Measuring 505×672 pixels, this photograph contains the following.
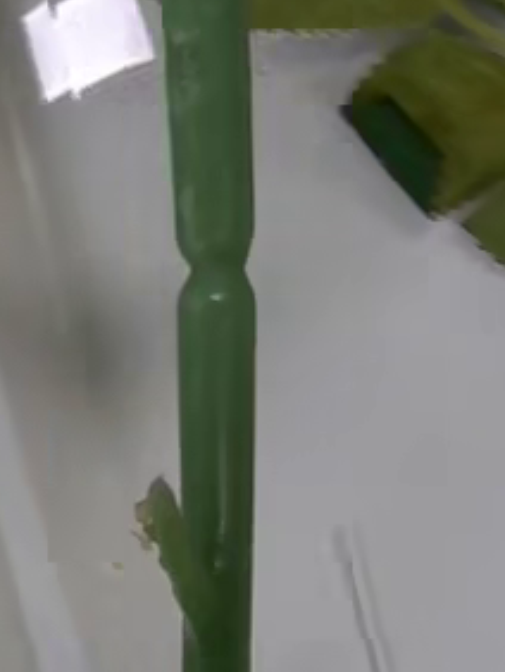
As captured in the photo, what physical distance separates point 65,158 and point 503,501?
0.13 metres

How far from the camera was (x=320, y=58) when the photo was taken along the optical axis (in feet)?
0.69

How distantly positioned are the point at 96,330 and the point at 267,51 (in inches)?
3.00

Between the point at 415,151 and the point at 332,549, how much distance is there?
87 mm

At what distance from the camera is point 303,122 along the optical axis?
210 millimetres

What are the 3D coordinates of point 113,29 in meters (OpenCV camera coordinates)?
(-0.033, -0.071, 0.232)

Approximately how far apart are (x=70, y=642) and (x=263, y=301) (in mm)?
109

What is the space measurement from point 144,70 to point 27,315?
0.07 metres

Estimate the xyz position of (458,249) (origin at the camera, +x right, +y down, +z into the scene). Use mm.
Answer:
(41, -17, 201)

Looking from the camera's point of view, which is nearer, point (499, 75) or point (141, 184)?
point (499, 75)

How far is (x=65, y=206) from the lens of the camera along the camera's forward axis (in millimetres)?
239

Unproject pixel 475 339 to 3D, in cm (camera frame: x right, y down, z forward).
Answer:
(4.5, 0.1, 20.1)

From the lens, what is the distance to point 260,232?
0.703 feet

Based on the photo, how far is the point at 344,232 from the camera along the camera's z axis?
0.21 metres

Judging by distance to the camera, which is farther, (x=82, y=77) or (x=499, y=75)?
(x=82, y=77)

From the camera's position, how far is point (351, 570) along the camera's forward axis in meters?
0.21

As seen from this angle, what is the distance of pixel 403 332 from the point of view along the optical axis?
20.5 centimetres

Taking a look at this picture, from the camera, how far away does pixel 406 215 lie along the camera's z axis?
0.669 feet

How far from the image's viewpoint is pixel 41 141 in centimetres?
24.0

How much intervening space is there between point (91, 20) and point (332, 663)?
16.3 cm
